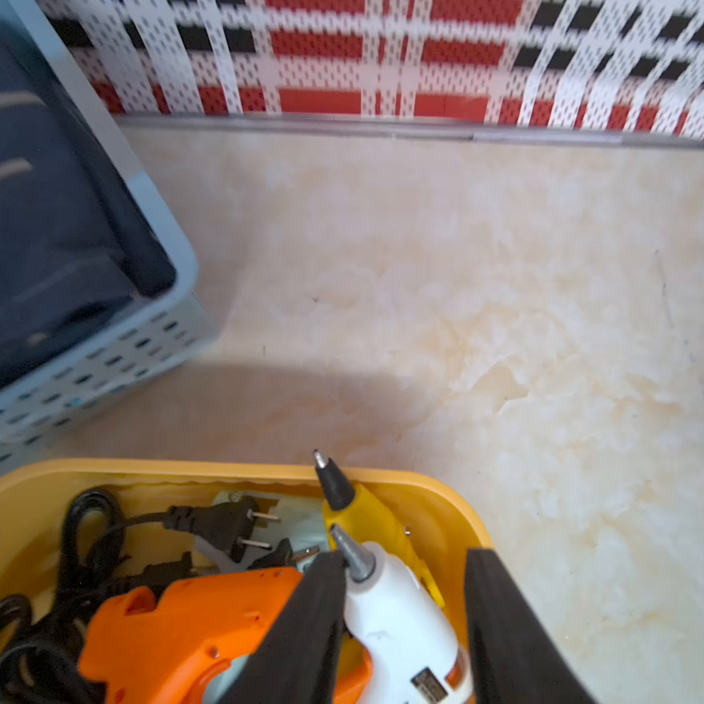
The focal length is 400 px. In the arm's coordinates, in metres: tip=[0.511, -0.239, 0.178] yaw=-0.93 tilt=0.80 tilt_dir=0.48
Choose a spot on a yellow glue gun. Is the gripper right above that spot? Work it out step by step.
Yellow glue gun: pixel (363, 512)
Spot straight below the gripper: (377, 542)
Gap right in the picture ≈ -0.003 m
Gap up in the picture ≈ 0.009 m
Picture right, in the arm's axes = (cos(yaw), sin(yaw)) = (cos(-0.93), sin(-0.93)) = (0.598, -0.802)
Picture up, in the arm's axes = (-sin(yaw), cos(yaw)) = (0.802, 0.598)
Move = gap right × picture right + gap up × picture up = -0.003 × (0.598, -0.802) + 0.009 × (0.802, 0.598) = (0.005, 0.008) m
Target = tip + move = (0.511, -0.239) + (0.005, 0.008) = (0.516, -0.231) m
Distance to move = √(0.005² + 0.008²) = 0.009 m
Lined up (within 0.02 m)? 0.009 < 0.02, so yes
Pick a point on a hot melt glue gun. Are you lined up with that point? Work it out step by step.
Hot melt glue gun: pixel (400, 615)
Spot straight below the gripper: (377, 542)
Gap right in the picture ≈ 0.009 m
Gap up in the picture ≈ -0.022 m
Picture right, in the arm's axes = (cos(yaw), sin(yaw)) = (cos(-0.93), sin(-0.93)) = (0.598, -0.802)
Picture up, in the arm's axes = (-sin(yaw), cos(yaw)) = (0.802, 0.598)
Move = gap right × picture right + gap up × picture up = 0.009 × (0.598, -0.802) + (-0.022) × (0.802, 0.598) = (-0.012, -0.020) m
Target = tip + move = (0.511, -0.239) + (-0.012, -0.020) = (0.499, -0.259) m
Distance to move = √((-0.012)² + (-0.020)²) = 0.023 m
Lined up (within 0.02 m)? 0.023 ≥ 0.02, so no
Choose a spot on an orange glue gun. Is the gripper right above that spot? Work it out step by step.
Orange glue gun: pixel (187, 622)
Spot straight below the gripper: (377, 542)
Gap right in the picture ≈ -0.073 m
Gap up in the picture ≈ -0.031 m
Picture right, in the arm's axes = (cos(yaw), sin(yaw)) = (cos(-0.93), sin(-0.93)) = (0.598, -0.802)
Picture up, in the arm's axes = (-sin(yaw), cos(yaw)) = (0.802, 0.598)
Move = gap right × picture right + gap up × picture up = -0.073 × (0.598, -0.802) + (-0.031) × (0.802, 0.598) = (-0.069, 0.040) m
Target = tip + move = (0.511, -0.239) + (-0.069, 0.040) = (0.442, -0.199) m
Distance to move = √((-0.069)² + 0.040²) = 0.080 m
Lined up (within 0.02 m)? 0.080 ≥ 0.02, so no
